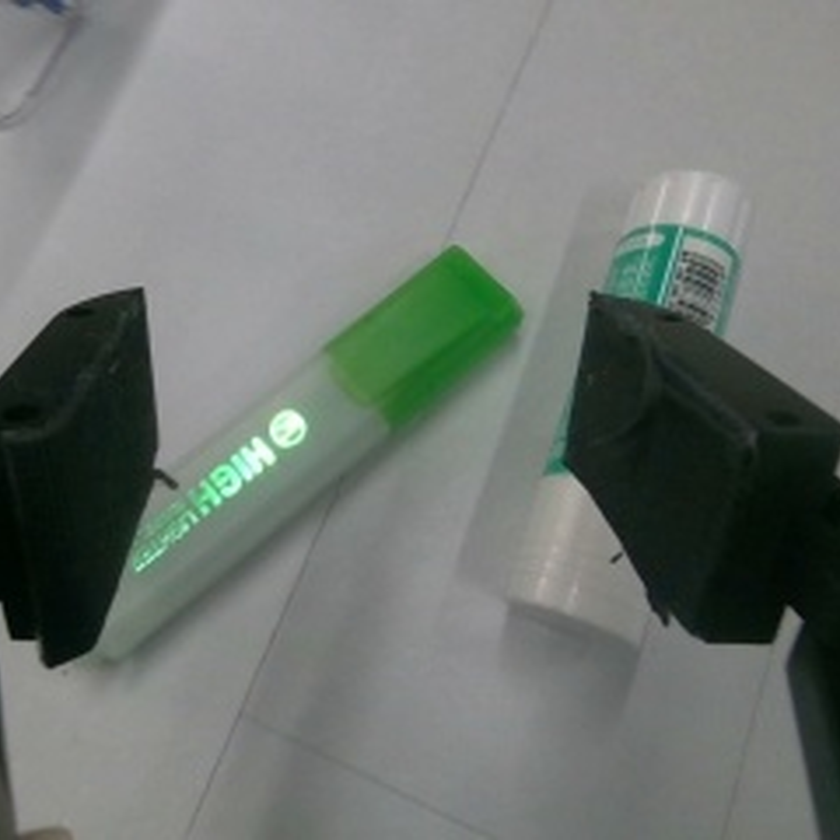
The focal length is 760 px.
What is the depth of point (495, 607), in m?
0.16
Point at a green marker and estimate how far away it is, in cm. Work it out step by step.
Pixel: (309, 449)
Endpoints: (251, 411), (318, 492)
Apparent span = √((318 - 251)² + (492 - 411)²) = 105 px
Physical span ≈ 2.2 cm
Distance = focal length × physical span / apparent span = 760 × 2.2 / 105 = 15.9 cm
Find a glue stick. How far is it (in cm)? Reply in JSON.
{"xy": [582, 554], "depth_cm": 13.5}
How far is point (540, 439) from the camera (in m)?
0.17
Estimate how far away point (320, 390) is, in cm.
16.2
